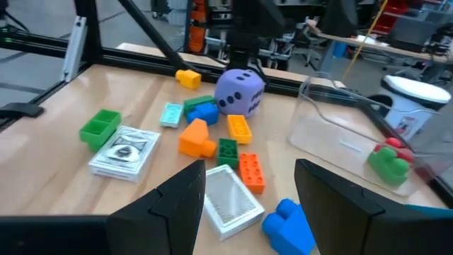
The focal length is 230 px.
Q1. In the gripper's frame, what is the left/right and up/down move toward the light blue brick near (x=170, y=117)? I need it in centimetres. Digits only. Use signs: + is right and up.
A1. (-11.8, -7.6)

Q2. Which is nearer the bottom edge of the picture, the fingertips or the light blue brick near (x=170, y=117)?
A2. the fingertips

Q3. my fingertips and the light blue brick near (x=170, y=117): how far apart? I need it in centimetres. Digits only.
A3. 34.1

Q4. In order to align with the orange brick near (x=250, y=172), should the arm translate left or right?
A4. right

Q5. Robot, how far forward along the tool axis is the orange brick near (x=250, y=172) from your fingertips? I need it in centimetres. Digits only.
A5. 19.8

